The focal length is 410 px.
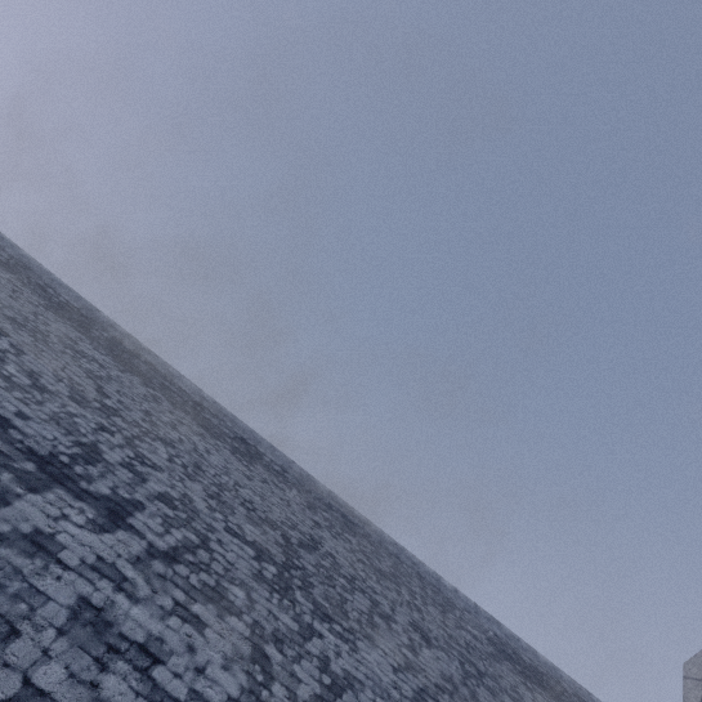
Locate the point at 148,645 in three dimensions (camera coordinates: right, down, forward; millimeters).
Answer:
(-2016, 2951, 3983)

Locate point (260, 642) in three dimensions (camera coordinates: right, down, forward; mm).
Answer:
(-1106, 3578, 4918)

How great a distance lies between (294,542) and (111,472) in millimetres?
3390

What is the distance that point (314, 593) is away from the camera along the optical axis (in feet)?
21.3

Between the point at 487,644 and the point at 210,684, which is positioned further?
the point at 487,644

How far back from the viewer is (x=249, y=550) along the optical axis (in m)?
6.35

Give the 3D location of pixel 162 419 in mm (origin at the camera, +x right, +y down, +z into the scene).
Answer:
(-3837, 1419, 8292)

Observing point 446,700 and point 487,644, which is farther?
point 487,644

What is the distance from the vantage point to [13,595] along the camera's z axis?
11.7ft

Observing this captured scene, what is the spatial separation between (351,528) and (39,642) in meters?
6.96

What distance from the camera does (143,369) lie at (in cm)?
975

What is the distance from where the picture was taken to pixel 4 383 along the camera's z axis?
6037mm

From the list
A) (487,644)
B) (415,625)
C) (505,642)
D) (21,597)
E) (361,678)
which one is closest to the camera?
(21,597)

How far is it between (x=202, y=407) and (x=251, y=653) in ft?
20.2

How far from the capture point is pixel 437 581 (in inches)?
394

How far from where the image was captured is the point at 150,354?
10.3m

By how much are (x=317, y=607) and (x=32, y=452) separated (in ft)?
15.0

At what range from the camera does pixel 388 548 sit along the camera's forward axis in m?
9.92

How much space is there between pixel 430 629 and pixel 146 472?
20.2 feet

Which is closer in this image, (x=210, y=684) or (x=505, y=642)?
(x=210, y=684)

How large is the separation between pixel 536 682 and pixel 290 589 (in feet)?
22.2

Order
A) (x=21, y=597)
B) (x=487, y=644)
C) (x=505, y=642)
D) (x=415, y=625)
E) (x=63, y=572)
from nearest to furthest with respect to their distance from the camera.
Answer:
(x=21, y=597), (x=63, y=572), (x=415, y=625), (x=487, y=644), (x=505, y=642)

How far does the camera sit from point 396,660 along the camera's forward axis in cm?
635
